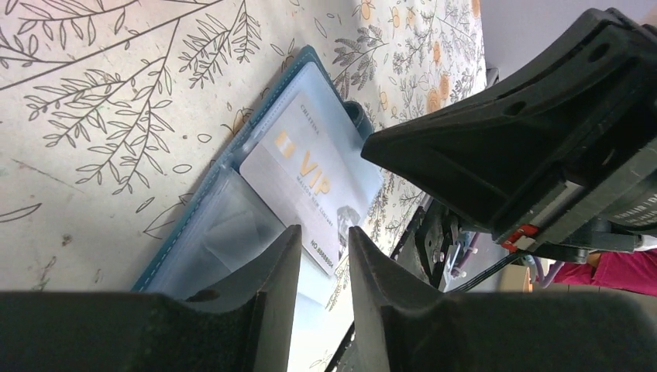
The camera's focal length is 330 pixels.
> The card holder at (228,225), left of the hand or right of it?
left
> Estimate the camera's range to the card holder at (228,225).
134 mm
